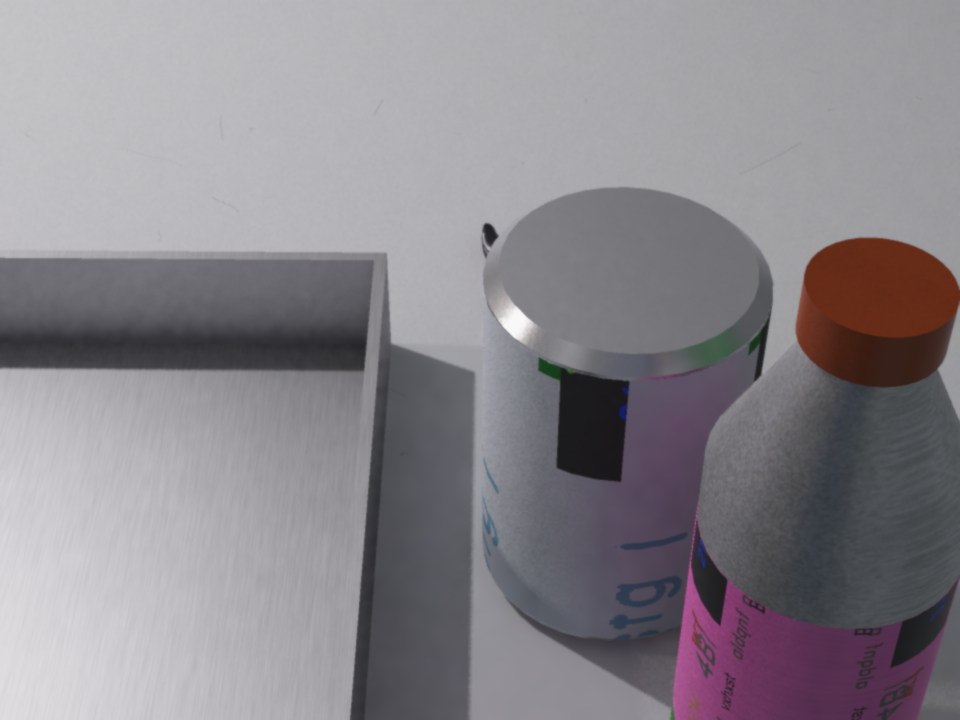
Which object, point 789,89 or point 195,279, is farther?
point 789,89

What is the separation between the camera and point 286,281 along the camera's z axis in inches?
21.52

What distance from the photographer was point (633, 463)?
42.4cm

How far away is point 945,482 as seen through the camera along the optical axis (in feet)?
1.124

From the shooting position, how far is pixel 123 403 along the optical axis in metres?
0.544

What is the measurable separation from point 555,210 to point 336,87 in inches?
10.22

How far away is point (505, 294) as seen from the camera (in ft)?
1.380

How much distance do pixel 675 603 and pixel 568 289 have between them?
4.03 inches

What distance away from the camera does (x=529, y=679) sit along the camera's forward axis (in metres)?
0.469

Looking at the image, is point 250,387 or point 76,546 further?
point 250,387

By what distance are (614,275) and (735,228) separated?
38mm

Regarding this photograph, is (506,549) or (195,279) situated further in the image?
(195,279)

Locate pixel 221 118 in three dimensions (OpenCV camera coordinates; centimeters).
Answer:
(-10.2, -9.5, 66.6)

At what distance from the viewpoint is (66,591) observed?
488 mm

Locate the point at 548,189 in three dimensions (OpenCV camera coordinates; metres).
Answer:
(0.026, -0.064, 0.633)

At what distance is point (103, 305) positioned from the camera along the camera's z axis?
554mm

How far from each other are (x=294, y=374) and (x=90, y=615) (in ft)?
0.367
